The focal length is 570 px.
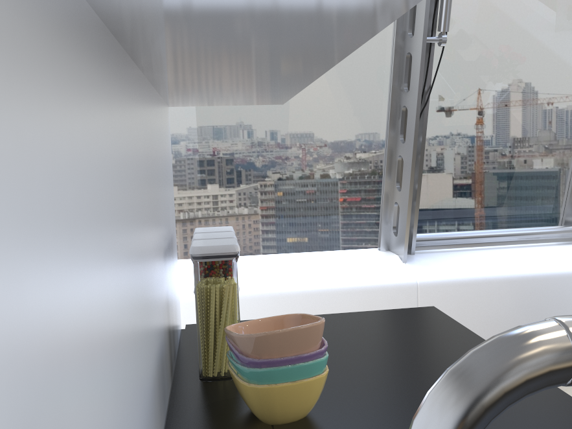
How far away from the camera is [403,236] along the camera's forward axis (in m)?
3.41

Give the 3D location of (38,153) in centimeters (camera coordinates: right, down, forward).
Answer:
(-16, -4, 39)

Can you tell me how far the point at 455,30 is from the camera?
10.8 ft

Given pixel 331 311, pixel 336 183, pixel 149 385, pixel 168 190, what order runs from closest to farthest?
pixel 149 385, pixel 168 190, pixel 331 311, pixel 336 183

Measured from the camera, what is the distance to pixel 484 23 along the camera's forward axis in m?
3.28

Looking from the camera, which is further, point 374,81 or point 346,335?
point 374,81

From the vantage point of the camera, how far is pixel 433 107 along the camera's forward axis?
11.3 feet

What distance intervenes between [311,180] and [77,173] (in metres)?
3.03

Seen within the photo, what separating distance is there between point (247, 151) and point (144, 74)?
7.62 feet

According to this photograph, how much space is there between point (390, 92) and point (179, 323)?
84.9 inches

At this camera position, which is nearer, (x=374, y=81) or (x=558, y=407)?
(x=558, y=407)

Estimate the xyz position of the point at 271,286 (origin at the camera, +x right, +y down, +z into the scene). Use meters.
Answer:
(-0.08, 0.40, 3.19)

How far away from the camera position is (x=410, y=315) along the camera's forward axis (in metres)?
1.79

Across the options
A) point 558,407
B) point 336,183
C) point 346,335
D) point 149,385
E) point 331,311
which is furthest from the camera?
point 336,183

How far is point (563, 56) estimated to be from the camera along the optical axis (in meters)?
3.42

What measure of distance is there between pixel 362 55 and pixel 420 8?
42cm

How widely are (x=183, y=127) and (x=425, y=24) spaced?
4.69ft

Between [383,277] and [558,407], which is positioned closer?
[558,407]

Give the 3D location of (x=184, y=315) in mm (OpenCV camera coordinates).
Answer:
(-543, 545, 3097)

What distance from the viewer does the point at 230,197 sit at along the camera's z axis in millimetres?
3476

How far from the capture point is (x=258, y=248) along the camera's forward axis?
11.9 feet

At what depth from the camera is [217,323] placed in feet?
4.26

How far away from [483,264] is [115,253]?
3113 mm
